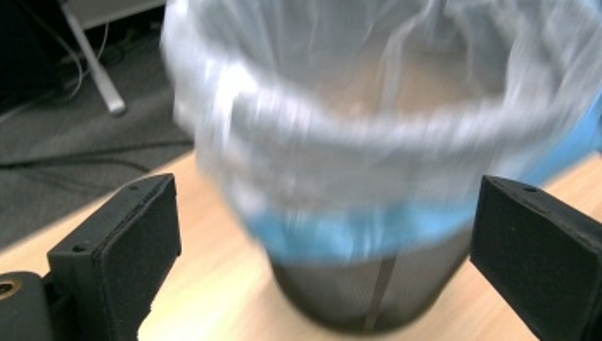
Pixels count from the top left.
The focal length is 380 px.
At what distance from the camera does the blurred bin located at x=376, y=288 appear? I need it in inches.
10.4 inches
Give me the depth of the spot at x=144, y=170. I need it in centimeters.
141.1 centimeters
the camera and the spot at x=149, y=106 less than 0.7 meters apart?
no
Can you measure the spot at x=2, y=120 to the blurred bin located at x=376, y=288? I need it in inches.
80.0 inches
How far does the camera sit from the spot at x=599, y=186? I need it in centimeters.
47.6 centimeters
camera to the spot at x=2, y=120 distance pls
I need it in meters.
1.681 meters
